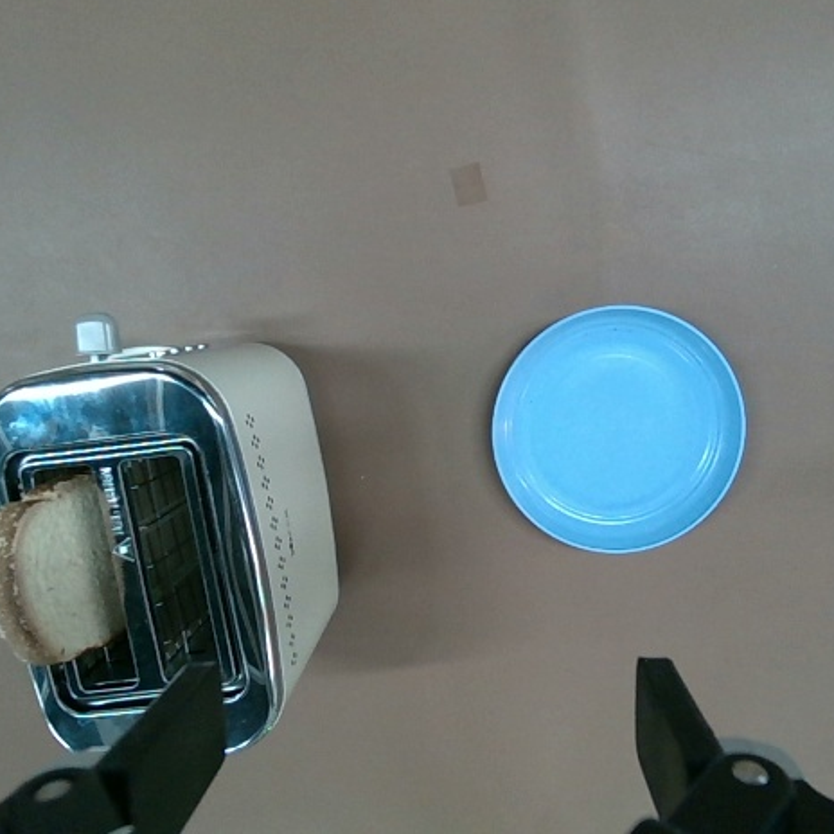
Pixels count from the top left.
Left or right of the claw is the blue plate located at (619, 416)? right
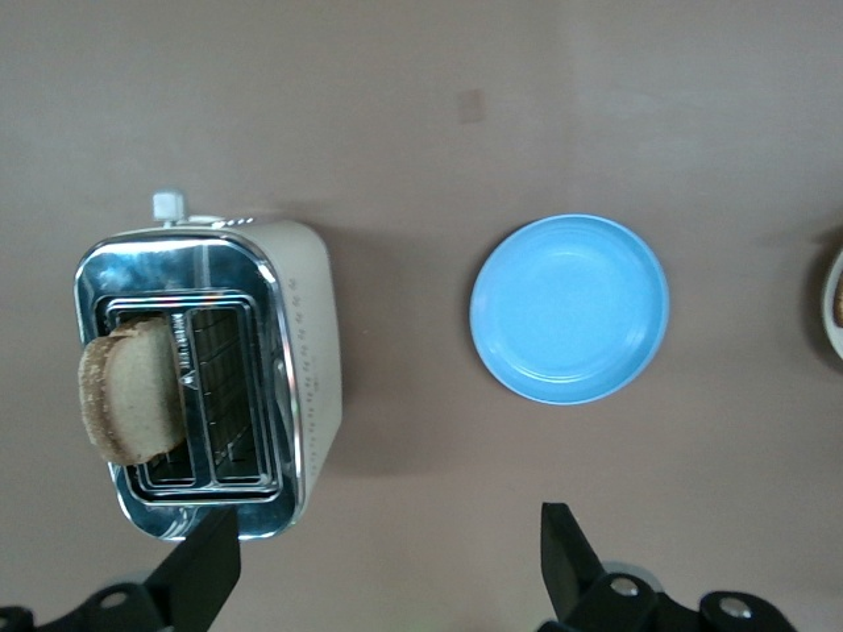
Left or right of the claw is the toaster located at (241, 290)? left
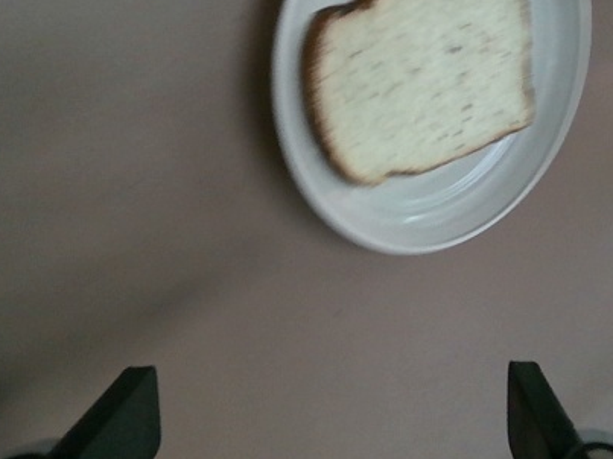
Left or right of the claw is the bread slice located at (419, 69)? right
